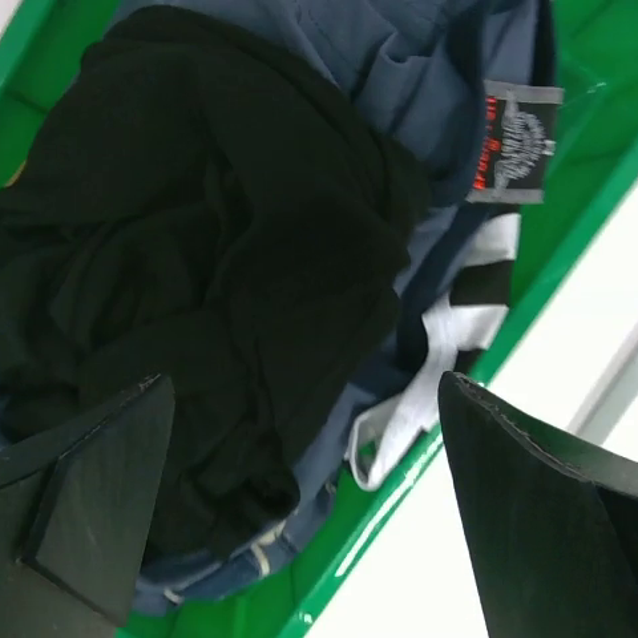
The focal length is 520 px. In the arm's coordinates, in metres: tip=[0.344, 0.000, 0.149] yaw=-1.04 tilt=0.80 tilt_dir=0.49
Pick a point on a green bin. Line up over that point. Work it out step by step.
Green bin: at (637, 59)
Spot straight below the gripper: (301, 369)
Gap right in the picture ≈ 0.151 m
Gap up in the picture ≈ 0.127 m
Picture right, in the arm's axes = (cos(yaw), sin(yaw)) = (cos(-1.04), sin(-1.04)) = (0.506, -0.862)
Picture up, in the arm's axes = (-sin(yaw), cos(yaw)) = (0.862, 0.506)
Move = gap right × picture right + gap up × picture up = 0.151 × (0.506, -0.862) + 0.127 × (0.862, 0.506) = (0.186, -0.066) m
Goal = tip + move = (0.344, 0.000) + (0.186, -0.066) = (0.530, -0.066) m
Length of the move = √(0.186² + (-0.066)²) = 0.197 m
Already lined up (within 0.02 m)? 0.197 ≥ 0.02, so no
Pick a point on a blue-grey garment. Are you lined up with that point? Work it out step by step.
Blue-grey garment: at (410, 60)
Spot straight below the gripper: (301, 369)
Gap right in the picture ≈ 0.035 m
Gap up in the picture ≈ 0.099 m
Picture right, in the arm's axes = (cos(yaw), sin(yaw)) = (cos(-1.04), sin(-1.04)) = (0.506, -0.862)
Picture up, in the arm's axes = (-sin(yaw), cos(yaw)) = (0.862, 0.506)
Move = gap right × picture right + gap up × picture up = 0.035 × (0.506, -0.862) + 0.099 × (0.862, 0.506) = (0.103, 0.020) m
Goal = tip + move = (0.344, 0.000) + (0.103, 0.020) = (0.447, 0.020) m
Length of the move = √(0.103² + 0.020²) = 0.105 m
Lined up (within 0.02 m)? 0.105 ≥ 0.02, so no
